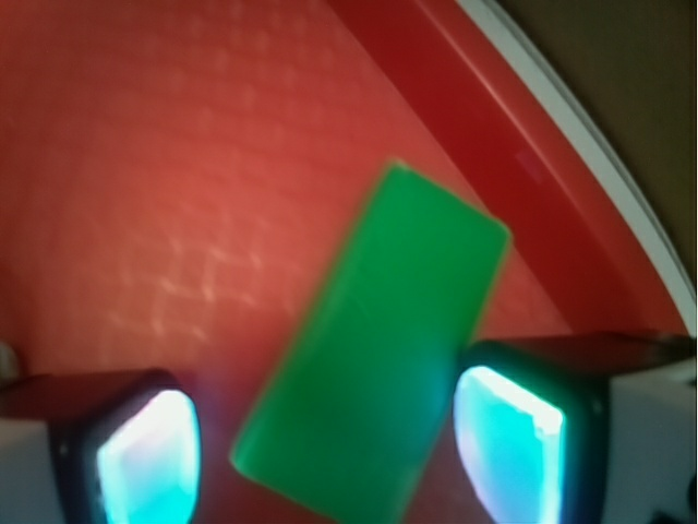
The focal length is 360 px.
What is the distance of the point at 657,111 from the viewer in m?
0.094

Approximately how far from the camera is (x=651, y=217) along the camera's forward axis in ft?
0.351
